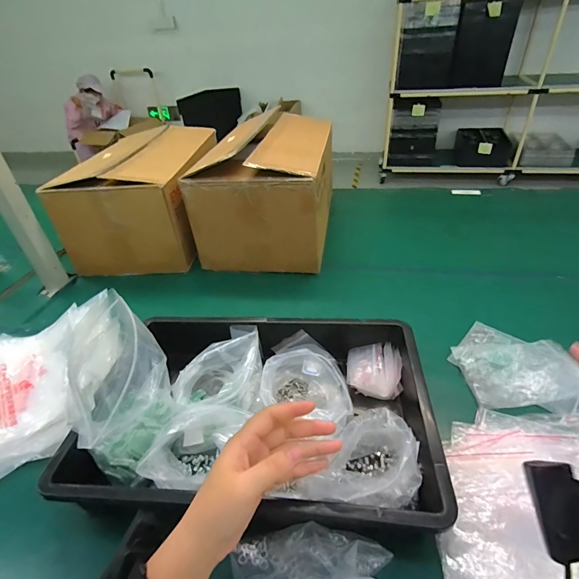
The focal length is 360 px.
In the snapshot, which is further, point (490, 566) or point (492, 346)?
point (492, 346)

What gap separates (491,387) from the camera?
54.3cm

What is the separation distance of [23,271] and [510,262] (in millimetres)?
1208

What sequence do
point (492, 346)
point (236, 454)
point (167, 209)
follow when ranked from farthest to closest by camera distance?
point (167, 209) → point (492, 346) → point (236, 454)

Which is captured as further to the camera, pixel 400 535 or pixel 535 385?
pixel 535 385

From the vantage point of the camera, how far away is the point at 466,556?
0.368 meters

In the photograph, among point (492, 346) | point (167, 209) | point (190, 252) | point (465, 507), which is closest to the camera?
point (465, 507)

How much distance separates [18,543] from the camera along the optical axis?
0.418 m

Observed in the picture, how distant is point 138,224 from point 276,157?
35.5 centimetres

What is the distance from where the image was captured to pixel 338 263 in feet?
2.901

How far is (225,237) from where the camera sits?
817 millimetres

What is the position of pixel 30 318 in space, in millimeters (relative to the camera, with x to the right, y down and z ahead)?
(-574, 65, 793)

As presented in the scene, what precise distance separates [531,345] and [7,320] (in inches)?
40.61

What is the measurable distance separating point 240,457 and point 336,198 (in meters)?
0.999

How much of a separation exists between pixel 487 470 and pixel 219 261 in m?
0.662

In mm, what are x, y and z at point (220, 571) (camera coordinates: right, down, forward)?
(-72, 297, 376)

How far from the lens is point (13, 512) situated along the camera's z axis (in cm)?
44.2

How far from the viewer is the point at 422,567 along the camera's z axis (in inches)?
14.59

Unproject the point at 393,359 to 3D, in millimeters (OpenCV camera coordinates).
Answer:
(158, 106, 540)

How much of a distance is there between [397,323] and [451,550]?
0.290 meters

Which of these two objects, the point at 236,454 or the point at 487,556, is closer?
the point at 236,454

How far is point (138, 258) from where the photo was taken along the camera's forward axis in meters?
0.889

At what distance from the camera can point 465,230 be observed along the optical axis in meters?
0.990
